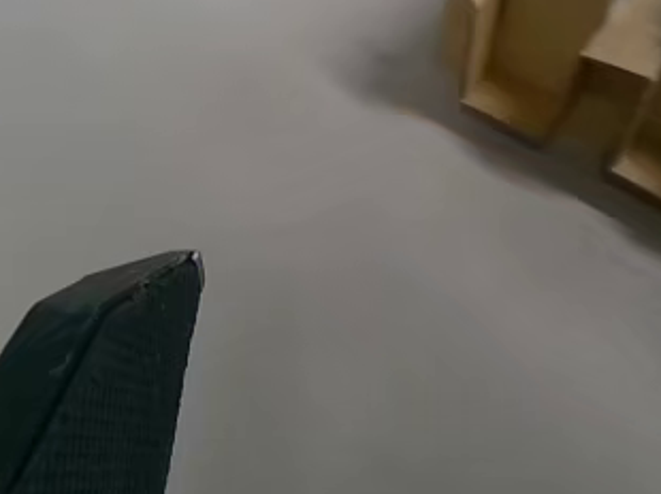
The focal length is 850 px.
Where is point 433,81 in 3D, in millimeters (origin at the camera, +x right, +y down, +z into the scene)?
(29, -46, 230)

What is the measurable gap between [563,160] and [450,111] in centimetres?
3.3

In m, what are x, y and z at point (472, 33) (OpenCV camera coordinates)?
(0.036, -0.054, 0.209)

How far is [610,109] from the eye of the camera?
0.210 meters

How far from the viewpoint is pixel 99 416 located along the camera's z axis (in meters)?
0.072

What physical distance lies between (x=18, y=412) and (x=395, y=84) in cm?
17.6

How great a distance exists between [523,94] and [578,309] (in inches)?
2.73

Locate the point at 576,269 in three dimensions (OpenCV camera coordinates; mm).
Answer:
(56, 5, 189)

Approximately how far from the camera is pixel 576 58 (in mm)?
202

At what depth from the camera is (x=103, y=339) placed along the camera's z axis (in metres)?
0.074

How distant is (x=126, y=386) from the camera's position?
0.079 m

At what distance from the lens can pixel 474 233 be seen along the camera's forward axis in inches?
7.58

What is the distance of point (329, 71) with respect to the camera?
0.741ft

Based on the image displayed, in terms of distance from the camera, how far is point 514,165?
0.693ft

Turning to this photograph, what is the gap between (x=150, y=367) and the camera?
86 mm
